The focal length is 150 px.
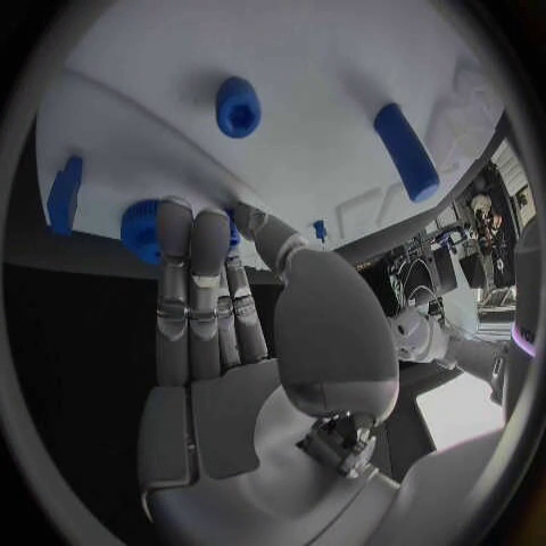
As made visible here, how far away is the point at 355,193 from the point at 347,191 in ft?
0.045

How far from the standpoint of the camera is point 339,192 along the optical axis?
12.2cm

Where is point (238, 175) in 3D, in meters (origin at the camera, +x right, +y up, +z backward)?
(-0.017, 0.043, -0.079)

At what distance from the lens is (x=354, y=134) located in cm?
6.2

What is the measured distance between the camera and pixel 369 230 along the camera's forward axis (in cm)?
23.4

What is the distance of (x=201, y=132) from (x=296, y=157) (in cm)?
5.1

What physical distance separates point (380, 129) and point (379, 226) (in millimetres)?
232

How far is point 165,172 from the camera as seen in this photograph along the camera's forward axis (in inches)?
2.65

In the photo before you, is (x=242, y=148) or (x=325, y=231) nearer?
(x=242, y=148)

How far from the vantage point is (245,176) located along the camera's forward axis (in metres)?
0.081

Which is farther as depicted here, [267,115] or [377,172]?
[377,172]

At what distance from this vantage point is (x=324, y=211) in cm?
15.0

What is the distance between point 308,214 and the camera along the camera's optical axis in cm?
15.0

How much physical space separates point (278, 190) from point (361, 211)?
0.111m

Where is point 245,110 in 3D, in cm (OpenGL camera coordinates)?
(-0.7, 3.7, -3.5)

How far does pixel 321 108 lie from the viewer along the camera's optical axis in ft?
0.162

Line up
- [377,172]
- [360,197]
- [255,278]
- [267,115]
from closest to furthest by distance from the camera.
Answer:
[267,115], [377,172], [360,197], [255,278]

